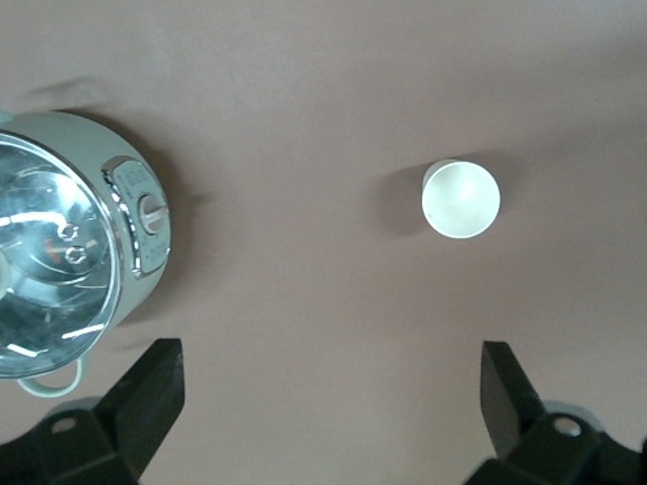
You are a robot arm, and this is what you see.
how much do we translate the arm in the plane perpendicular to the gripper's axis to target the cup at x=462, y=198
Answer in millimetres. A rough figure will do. right: 109mm, up: 10mm
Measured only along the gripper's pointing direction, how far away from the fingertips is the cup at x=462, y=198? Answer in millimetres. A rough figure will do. 352mm
